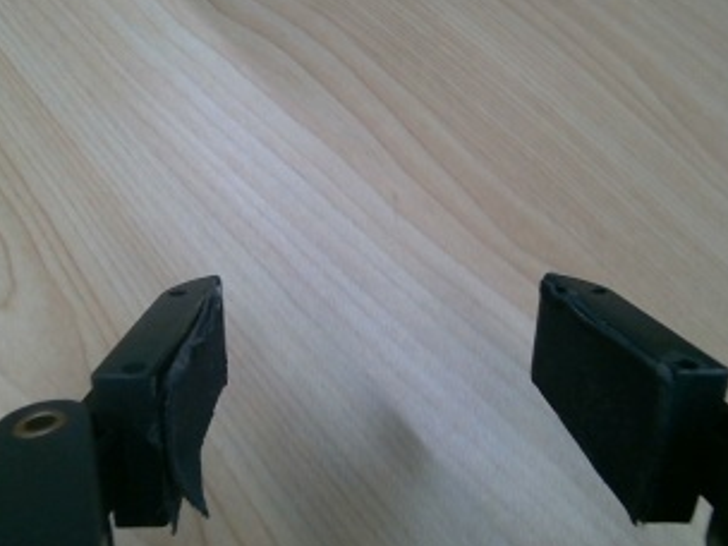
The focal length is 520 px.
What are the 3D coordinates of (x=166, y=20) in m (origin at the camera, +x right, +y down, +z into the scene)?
(-0.067, -0.086, 0.173)

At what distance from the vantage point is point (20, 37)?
0.512 ft

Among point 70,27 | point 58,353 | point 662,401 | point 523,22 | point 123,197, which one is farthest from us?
point 523,22

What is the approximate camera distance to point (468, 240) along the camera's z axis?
0.161 m

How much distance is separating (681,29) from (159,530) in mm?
280

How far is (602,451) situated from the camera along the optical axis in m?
0.080

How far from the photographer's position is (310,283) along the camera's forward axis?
14.2 cm

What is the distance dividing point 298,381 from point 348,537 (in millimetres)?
37

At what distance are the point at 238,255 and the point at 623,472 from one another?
0.336ft

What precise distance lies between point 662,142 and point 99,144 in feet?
0.645

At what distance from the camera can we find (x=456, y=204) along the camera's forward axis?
166 millimetres

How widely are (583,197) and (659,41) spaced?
106mm

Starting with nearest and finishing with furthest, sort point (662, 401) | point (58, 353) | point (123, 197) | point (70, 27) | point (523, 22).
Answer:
1. point (662, 401)
2. point (58, 353)
3. point (123, 197)
4. point (70, 27)
5. point (523, 22)

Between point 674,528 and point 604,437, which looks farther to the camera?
point 674,528

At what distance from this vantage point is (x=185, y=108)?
0.158 metres

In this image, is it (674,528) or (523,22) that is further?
(523,22)

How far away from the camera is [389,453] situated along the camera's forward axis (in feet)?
0.419

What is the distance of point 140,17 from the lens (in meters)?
0.170

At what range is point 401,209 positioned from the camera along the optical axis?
0.160 metres

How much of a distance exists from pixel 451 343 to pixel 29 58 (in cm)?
15.3

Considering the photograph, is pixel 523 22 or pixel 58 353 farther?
pixel 523 22

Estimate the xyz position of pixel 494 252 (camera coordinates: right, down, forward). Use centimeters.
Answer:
(3.9, -0.6, 16.1)

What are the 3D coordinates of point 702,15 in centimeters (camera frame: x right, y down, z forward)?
(15.7, -12.0, 24.9)
